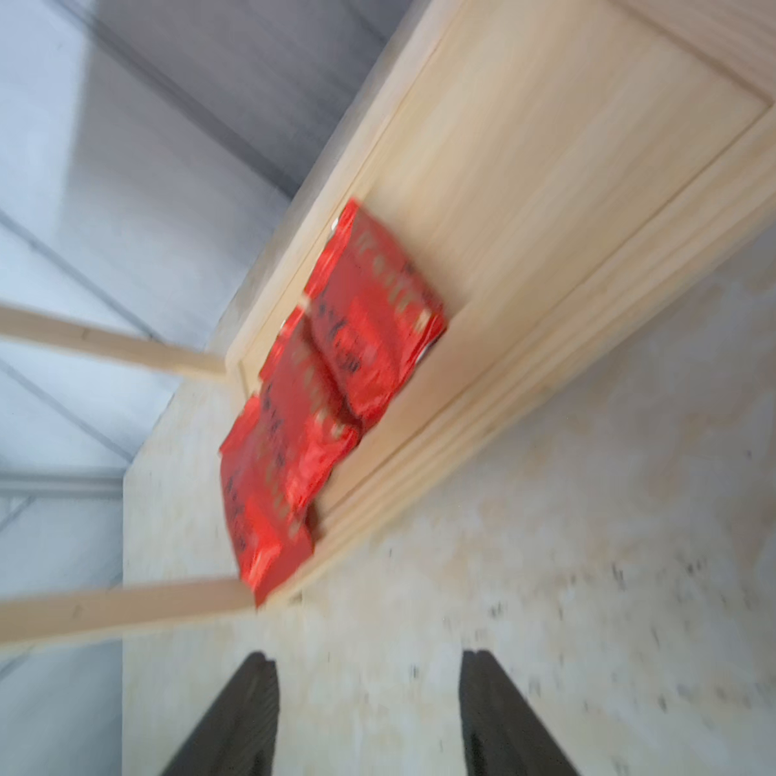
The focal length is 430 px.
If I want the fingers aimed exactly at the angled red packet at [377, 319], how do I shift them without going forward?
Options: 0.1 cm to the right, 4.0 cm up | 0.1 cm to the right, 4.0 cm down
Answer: 0.1 cm to the right, 4.0 cm up
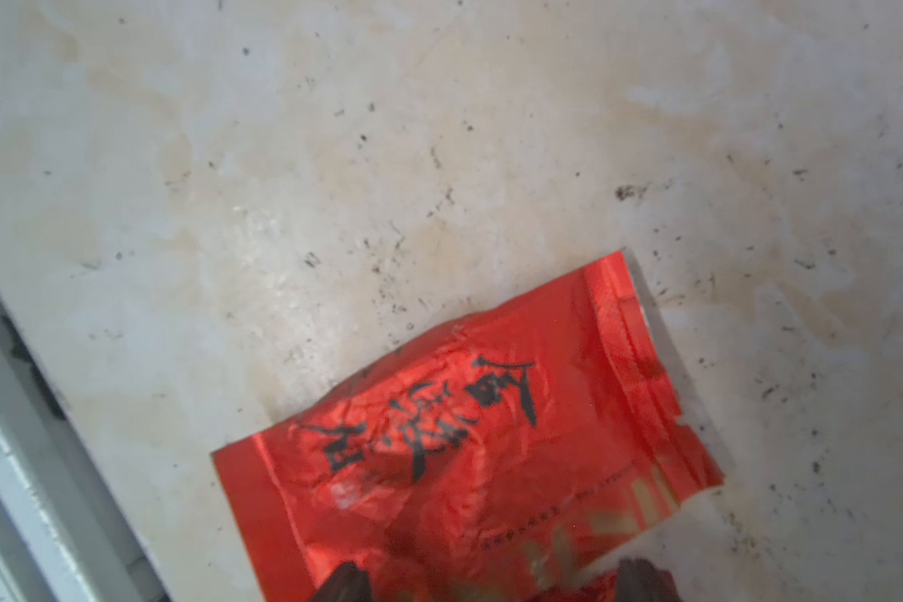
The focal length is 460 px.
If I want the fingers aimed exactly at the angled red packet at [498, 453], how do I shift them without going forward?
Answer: 0.0 cm to the left, 2.0 cm up
